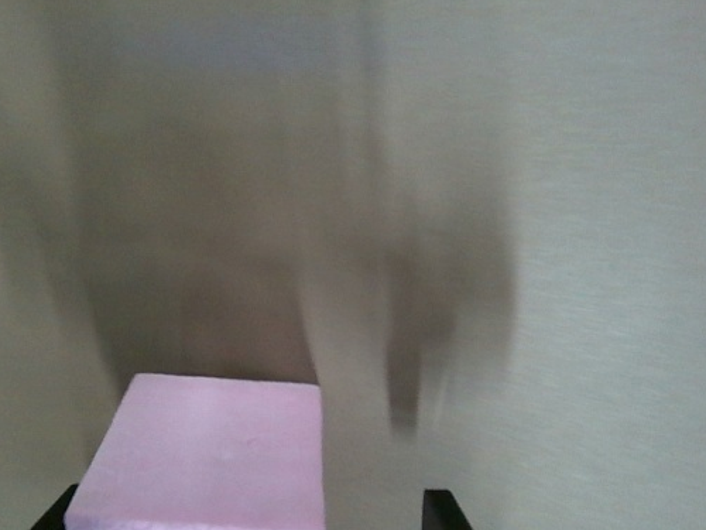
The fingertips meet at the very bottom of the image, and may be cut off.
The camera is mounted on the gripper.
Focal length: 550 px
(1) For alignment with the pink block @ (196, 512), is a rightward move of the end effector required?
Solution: No.
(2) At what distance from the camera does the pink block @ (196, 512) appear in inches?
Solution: Looking through the camera, the pink block @ (196, 512) is about 4.8 inches away.
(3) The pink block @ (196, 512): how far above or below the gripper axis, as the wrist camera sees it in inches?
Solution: Relative to where the jaws point in the wrist view, the pink block @ (196, 512) is 0.8 inches up.
